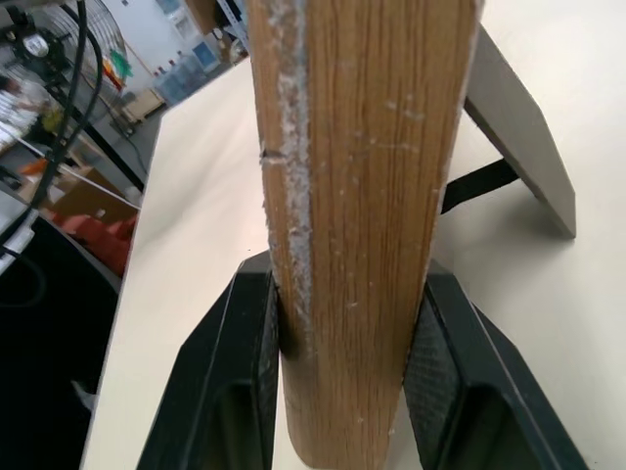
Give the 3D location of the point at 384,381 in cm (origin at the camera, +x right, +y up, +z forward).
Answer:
(1.6, -3.1, 8.0)

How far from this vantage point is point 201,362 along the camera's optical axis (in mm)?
59

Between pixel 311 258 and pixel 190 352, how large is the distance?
2.4 cm

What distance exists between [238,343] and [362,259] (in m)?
0.024

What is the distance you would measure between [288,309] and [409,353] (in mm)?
27

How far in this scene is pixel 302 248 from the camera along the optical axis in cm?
6.4

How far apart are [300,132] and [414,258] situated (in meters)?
0.028

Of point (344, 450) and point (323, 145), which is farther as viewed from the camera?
point (344, 450)

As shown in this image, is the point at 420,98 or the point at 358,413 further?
the point at 358,413

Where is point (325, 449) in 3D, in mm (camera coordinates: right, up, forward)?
(4, -54, 96)

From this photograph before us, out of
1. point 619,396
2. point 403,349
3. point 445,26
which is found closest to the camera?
point 445,26

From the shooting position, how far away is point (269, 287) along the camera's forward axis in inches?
2.77

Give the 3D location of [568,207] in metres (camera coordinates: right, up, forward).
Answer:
(0.098, 0.010, 0.143)

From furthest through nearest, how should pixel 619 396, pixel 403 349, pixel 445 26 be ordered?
pixel 619 396
pixel 403 349
pixel 445 26

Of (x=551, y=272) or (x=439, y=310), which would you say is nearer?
(x=439, y=310)

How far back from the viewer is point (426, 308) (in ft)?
0.229

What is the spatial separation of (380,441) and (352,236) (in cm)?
6.4

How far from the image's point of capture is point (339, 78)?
0.055 meters

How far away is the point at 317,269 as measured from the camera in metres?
0.065

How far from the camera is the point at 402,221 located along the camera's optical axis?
6.2cm

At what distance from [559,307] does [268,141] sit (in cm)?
12.1

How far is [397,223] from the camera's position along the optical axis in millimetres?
62

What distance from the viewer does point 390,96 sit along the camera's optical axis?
5.6 centimetres
